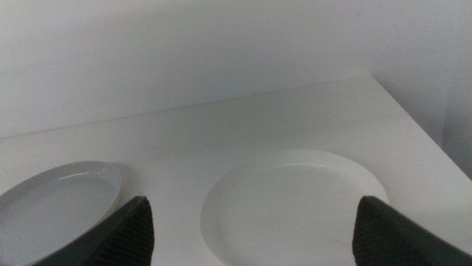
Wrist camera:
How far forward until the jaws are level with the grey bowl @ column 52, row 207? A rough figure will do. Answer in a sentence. Along the tool axis, the grey bowl @ column 52, row 207 sits beyond the tool tip by 27 centimeters.
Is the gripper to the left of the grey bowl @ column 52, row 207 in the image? Nope.
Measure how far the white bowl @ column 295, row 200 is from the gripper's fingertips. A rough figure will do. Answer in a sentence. Distance from the claw tips to the white bowl @ column 295, row 200 is estimated at 25 centimeters.
